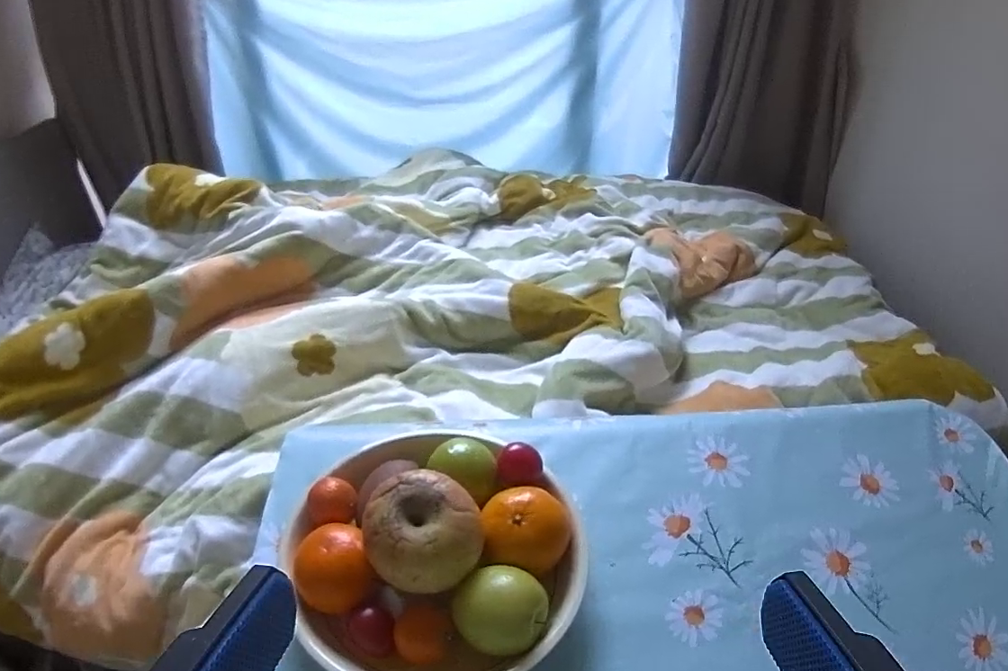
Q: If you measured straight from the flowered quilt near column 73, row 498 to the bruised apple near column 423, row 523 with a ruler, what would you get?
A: Roughly 24.4 inches.
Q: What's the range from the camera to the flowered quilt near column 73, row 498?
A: Roughly 21.9 inches.
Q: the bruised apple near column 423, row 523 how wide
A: Roughly 2.6 inches.
